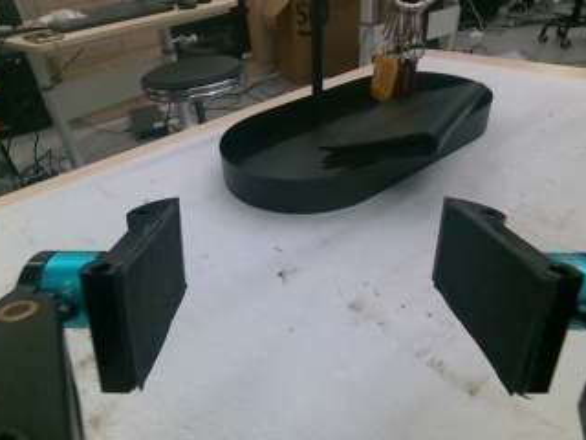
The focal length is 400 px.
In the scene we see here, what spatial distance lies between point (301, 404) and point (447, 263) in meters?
0.106

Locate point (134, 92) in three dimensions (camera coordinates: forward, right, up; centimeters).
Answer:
(181.0, -73.8, 59.2)

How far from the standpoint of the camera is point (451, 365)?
192 millimetres

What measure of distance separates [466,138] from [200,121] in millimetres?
1052

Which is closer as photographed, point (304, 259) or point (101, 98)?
point (304, 259)

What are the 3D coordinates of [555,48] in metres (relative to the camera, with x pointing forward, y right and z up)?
(2.807, 1.810, 1.183)

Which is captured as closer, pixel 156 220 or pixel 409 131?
pixel 156 220

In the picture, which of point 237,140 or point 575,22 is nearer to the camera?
point 237,140

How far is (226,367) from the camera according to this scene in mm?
198

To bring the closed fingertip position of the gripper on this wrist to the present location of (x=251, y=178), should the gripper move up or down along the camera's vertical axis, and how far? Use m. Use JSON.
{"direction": "up", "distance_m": 0.039}

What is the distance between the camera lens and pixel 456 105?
13.19 inches

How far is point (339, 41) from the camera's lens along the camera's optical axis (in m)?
2.535

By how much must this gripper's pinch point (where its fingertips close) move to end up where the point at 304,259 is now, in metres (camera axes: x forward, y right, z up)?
(0.148, 0.003, -0.018)

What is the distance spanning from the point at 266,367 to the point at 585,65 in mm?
3055

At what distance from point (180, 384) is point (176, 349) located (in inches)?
0.87

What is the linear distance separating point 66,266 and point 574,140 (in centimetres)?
42.6

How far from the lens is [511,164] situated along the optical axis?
0.343 meters

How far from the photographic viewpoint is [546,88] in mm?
482

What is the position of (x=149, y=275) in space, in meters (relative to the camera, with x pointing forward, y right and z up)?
(0.083, -0.031, -0.012)

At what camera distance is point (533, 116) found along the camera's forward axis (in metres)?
0.419

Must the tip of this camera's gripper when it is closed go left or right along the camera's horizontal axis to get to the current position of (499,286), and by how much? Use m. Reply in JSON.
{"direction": "right", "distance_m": 0.039}

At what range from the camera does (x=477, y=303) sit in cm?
9.4

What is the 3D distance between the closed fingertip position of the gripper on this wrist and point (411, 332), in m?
0.122

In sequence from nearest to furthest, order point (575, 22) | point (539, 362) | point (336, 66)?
1. point (539, 362)
2. point (336, 66)
3. point (575, 22)

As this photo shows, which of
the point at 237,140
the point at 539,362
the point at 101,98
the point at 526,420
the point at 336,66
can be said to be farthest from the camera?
the point at 336,66

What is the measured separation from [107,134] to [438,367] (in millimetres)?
2379

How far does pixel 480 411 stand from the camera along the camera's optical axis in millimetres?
173
